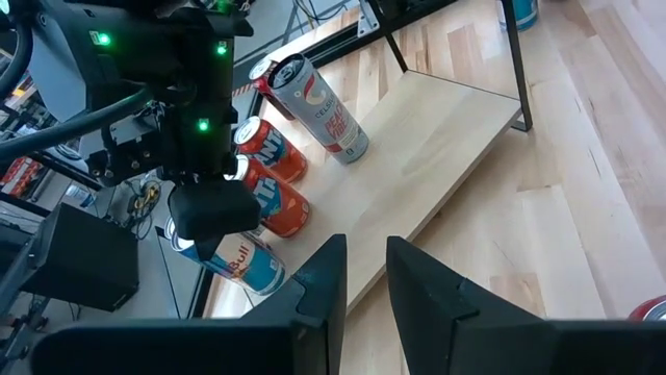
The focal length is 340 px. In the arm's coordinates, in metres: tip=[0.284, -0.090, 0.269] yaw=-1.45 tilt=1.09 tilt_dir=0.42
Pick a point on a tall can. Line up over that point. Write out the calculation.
Tall can: at (302, 89)
Spot straight below the gripper: below the image
Error right in the image ~ -0.108 m
Error up in the image ~ 0.275 m
Image right, in the arm's axes = (cos(yaw), sin(yaw)) = (cos(-1.45), sin(-1.45)) = (0.121, -0.993)
Image up, in the arm's axes = (-sin(yaw), cos(yaw)) = (0.993, 0.121)
Move = error right * image right + error up * image up = -0.108 * (0.121, -0.993) + 0.275 * (0.993, 0.121) = (0.260, 0.141) m
Goal = tip + move = (0.284, -0.090) + (0.260, 0.141) = (0.544, 0.051) m
Distance to move = sqrt(0.260**2 + 0.141**2) = 0.296 m
Lined up before the move (within 0.02 m)? 0.296 >= 0.02, so no
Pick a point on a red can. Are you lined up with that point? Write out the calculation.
Red can: at (262, 142)
Spot straight below the gripper: below the image
Error right in the image ~ -0.240 m
Error up in the image ~ 0.330 m
Image right, in the arm's axes = (cos(yaw), sin(yaw)) = (cos(-1.45), sin(-1.45)) = (0.121, -0.993)
Image up, in the arm's axes = (-sin(yaw), cos(yaw)) = (0.993, 0.121)
Move = error right * image right + error up * image up = -0.240 * (0.121, -0.993) + 0.330 * (0.993, 0.121) = (0.299, 0.278) m
Goal = tip + move = (0.284, -0.090) + (0.299, 0.278) = (0.583, 0.188) m
Distance to move = sqrt(0.299**2 + 0.278**2) = 0.408 m
Lined up (within 0.02 m)? 0.408 >= 0.02, so no
